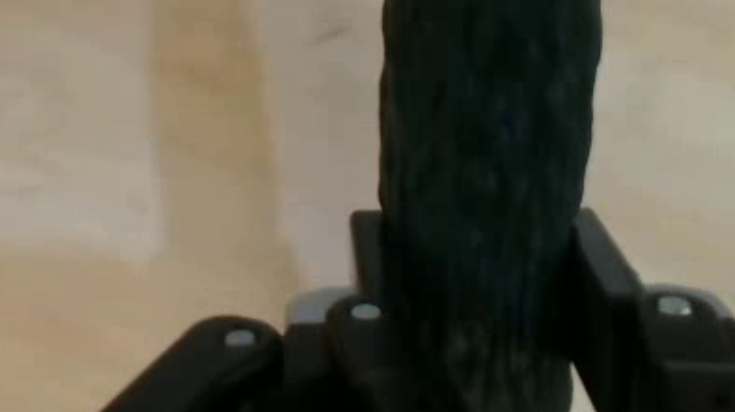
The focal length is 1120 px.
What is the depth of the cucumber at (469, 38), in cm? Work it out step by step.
True size: about 3.0 cm
Edges: (382, 33), (602, 47)
Size in pixels = sqrt((602 - 382)^2 + (47 - 33)^2) = 220 px
Distance = focal length * true size / size in pixels = 1120 * 3.0 / 220 = 15.3 cm
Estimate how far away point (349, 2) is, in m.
0.368
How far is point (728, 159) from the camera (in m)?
0.375
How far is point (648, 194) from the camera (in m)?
0.367
